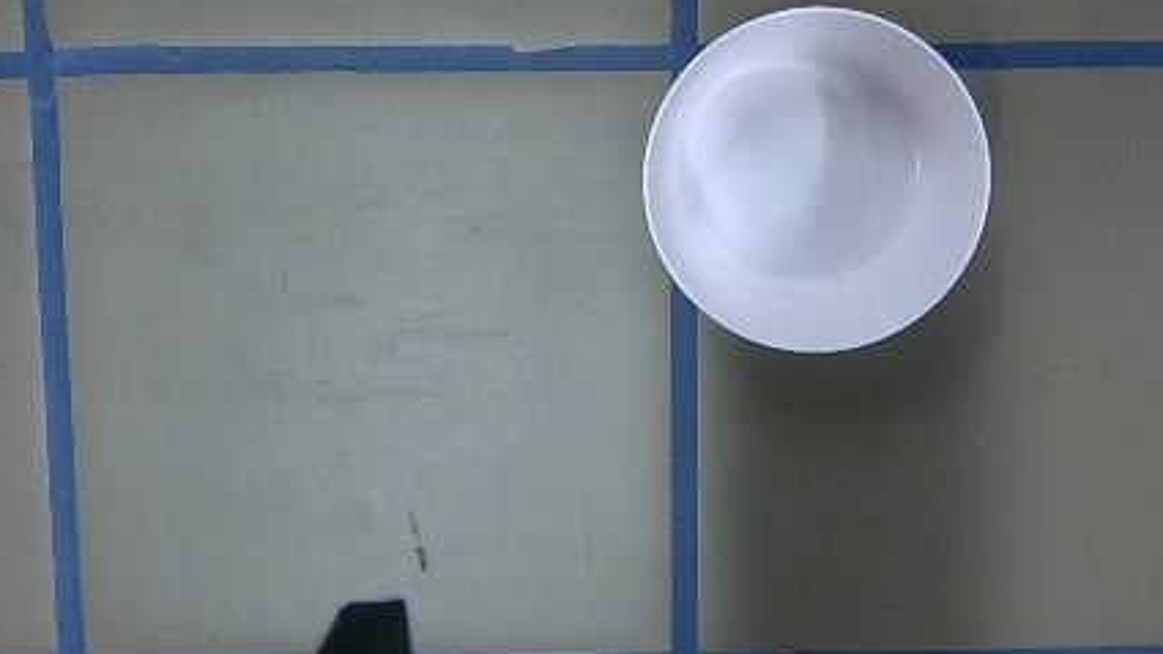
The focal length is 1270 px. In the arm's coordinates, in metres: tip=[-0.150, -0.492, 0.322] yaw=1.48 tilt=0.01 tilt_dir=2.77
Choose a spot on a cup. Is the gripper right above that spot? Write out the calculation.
Cup: at (814, 173)
Where the gripper would land: (722, 240)
Gap right in the image ≈ 0.035 m
Gap up in the image ≈ 0.025 m
Image right, in the arm's axes = (cos(yaw), sin(yaw)) = (cos(1.48), sin(1.48)) = (0.091, 0.996)
Image up, in the arm's axes = (-sin(yaw), cos(yaw)) = (-0.996, 0.091)
Move = gap right * image right + gap up * image up = 0.035 * (0.091, 0.996) + 0.025 * (-0.996, 0.091) = (-0.022, 0.037) m
New position = tip + move = (-0.150, -0.492) + (-0.022, 0.037) = (-0.172, -0.455) m
Length of the move = sqrt((-0.022)^2 + 0.037^2) = 0.043 m
Lined up (within 0.02 m)? 0.043 >= 0.02, so no
